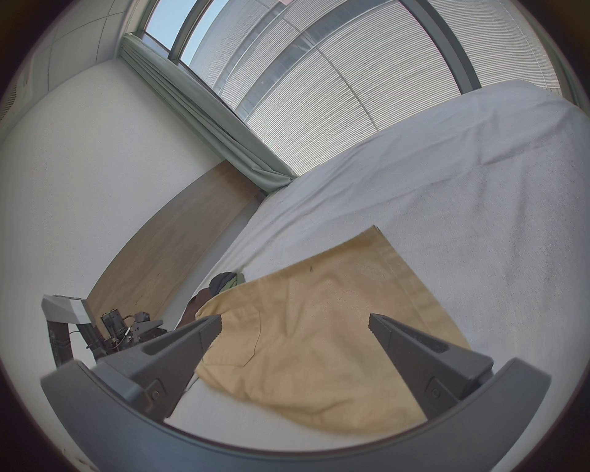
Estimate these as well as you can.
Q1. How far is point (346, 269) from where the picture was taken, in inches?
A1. 9.7 inches.

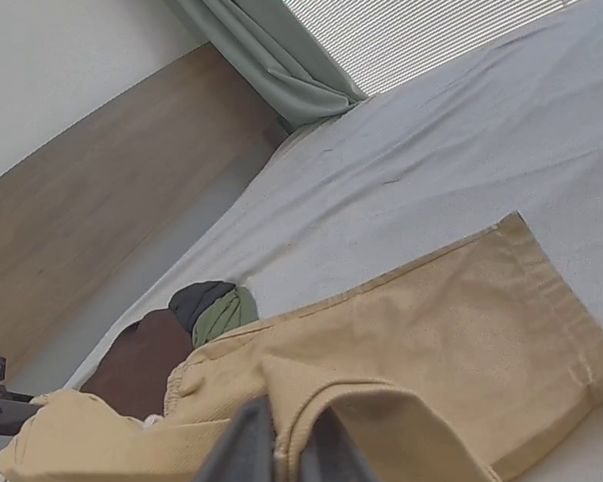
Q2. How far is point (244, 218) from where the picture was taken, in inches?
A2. 38.6 inches.

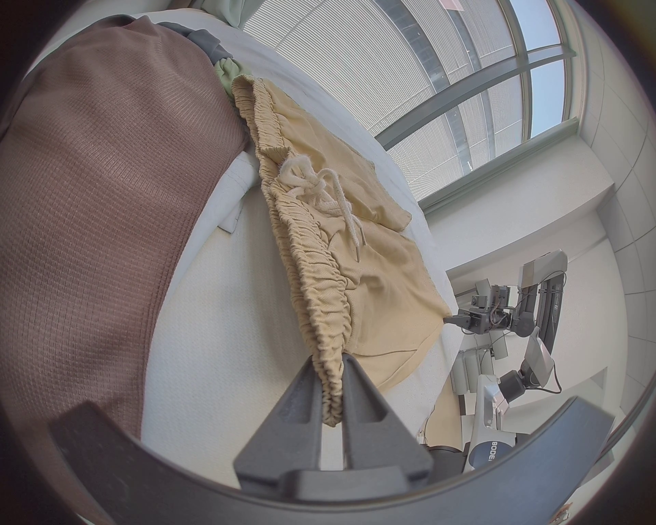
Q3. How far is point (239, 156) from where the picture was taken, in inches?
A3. 5.3 inches.

